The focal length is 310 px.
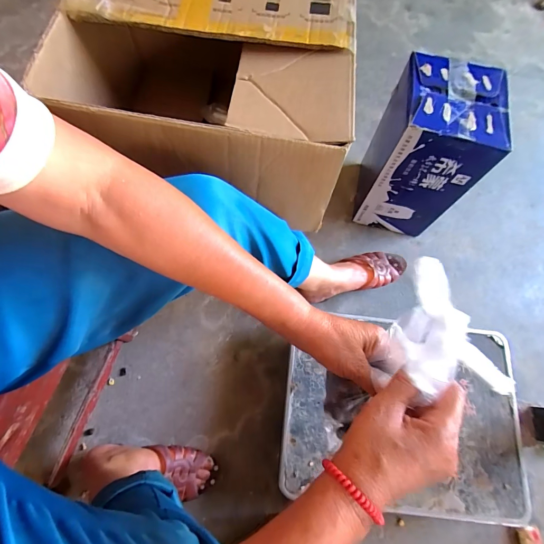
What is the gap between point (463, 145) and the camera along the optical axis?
50.9 cm

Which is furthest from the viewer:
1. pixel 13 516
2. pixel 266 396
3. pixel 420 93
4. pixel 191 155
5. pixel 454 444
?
pixel 266 396

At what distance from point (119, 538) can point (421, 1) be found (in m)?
1.521

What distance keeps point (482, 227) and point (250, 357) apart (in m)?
0.659

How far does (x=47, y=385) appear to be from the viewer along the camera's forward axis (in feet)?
1.416

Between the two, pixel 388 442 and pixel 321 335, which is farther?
pixel 321 335

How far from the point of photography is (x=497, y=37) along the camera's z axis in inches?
39.86

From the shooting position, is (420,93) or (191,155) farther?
(420,93)

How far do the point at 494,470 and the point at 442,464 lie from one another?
450mm

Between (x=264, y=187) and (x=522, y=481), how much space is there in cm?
63.5

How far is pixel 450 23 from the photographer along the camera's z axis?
3.355ft

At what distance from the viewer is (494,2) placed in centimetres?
105.7

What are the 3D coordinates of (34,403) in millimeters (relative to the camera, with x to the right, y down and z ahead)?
(-315, 174, 418)

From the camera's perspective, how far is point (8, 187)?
7.66 inches

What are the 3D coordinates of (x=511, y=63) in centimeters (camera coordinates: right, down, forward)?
(74.5, -65.0, 98.0)

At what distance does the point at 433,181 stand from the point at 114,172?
56.3 cm

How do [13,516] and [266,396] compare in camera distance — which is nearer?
[13,516]

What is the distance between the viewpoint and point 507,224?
799mm

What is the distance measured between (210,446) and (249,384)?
0.134 metres

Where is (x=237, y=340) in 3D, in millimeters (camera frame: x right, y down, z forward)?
(-73, 148, 677)

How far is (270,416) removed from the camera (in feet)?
2.063

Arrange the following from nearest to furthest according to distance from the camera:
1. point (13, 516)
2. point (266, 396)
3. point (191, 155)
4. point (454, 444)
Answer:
point (454, 444) < point (13, 516) < point (191, 155) < point (266, 396)

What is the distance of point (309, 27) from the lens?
0.430 meters
